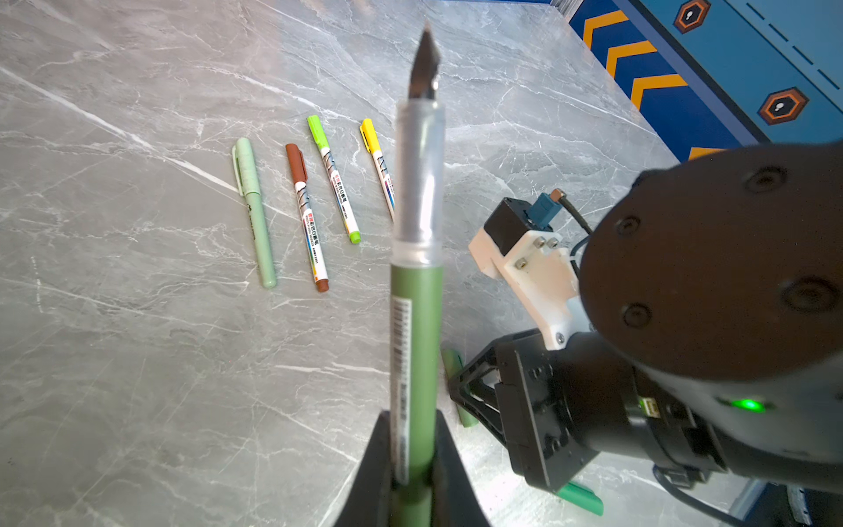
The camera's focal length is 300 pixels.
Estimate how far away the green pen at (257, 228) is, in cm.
26.7
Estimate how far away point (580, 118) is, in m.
0.462
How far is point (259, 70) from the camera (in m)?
0.321
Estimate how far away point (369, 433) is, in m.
0.215
